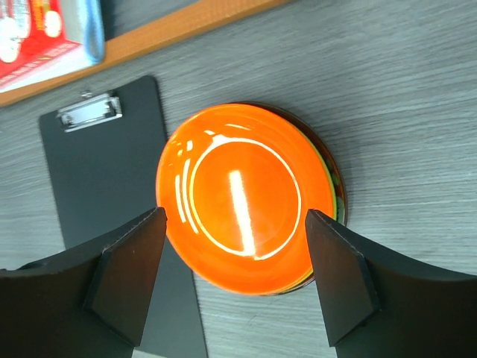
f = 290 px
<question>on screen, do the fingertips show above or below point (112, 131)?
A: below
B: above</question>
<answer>A</answer>
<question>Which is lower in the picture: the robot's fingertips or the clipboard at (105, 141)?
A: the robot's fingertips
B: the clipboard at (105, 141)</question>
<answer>A</answer>
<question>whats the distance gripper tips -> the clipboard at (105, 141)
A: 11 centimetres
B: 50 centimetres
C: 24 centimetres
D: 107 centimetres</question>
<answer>C</answer>
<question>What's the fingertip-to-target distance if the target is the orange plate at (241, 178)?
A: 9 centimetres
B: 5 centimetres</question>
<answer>A</answer>
